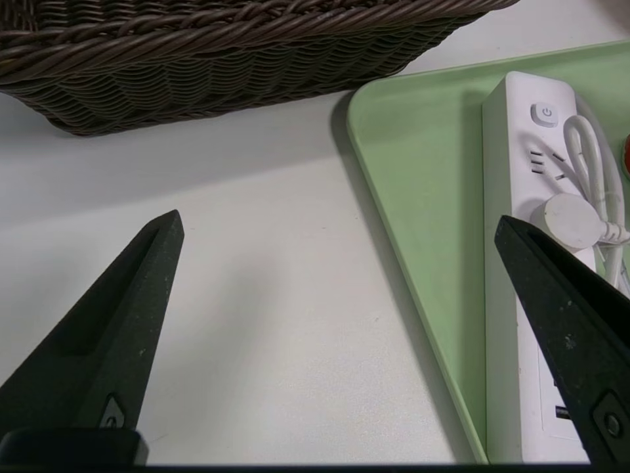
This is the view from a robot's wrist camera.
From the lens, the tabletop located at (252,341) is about 8.8 inches away.
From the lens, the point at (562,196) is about 9.0 inches away.
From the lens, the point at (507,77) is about 10.9 inches away.
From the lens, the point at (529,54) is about 12.6 inches away.
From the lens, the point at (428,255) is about 10.0 inches away.
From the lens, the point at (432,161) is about 11.1 inches away.
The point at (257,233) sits 9.7 inches from the camera.
